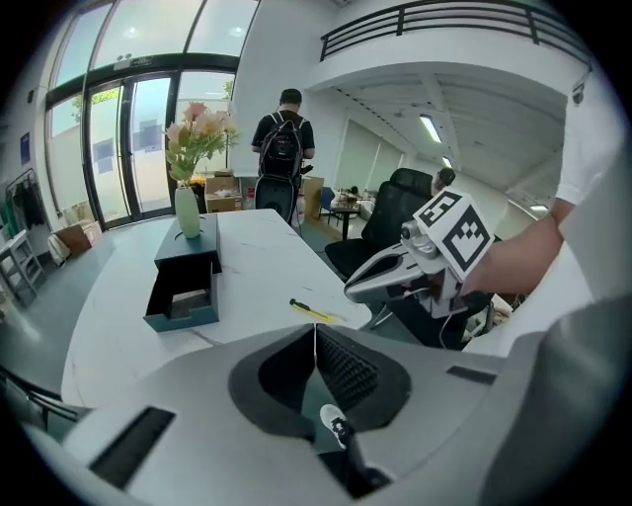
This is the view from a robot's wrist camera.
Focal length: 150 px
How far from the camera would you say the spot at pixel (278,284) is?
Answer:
I'd estimate 0.351 m.
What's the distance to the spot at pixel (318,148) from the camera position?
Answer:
Depth: 2.798 m.
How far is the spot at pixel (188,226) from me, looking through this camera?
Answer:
Estimated at 0.303 m.
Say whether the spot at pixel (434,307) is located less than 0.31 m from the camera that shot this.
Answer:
yes
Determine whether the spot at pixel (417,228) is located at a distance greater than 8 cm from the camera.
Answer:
yes
